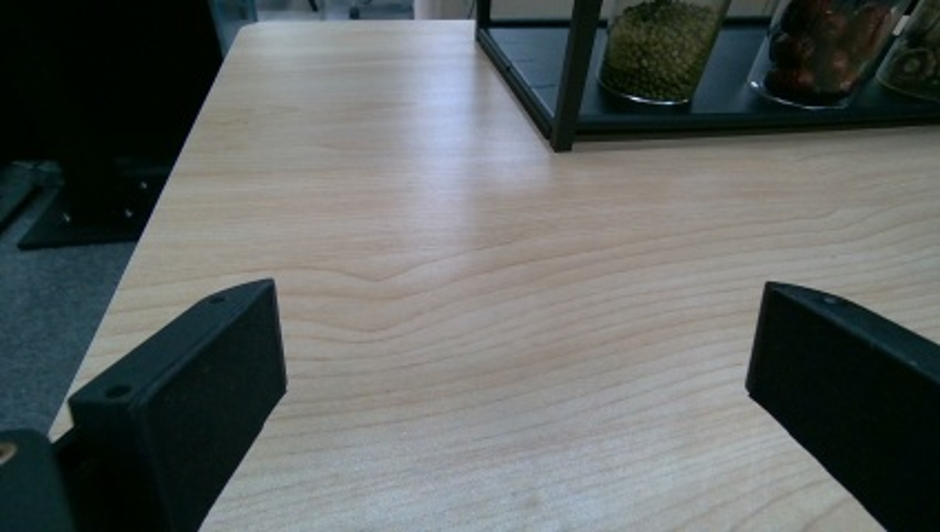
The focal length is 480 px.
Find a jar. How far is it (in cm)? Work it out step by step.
Location: (661, 29)
Edge pixels: (606, 52), (710, 52)
Apparent size = 710 - 606 = 104 px
True size ≈ 6.0 cm
Distance from the camera = focal length * true size / apparent size = 480 * 6.0 / 104 = 27.7 cm
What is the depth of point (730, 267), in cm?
19.7
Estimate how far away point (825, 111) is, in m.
0.30
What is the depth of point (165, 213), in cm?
20.7
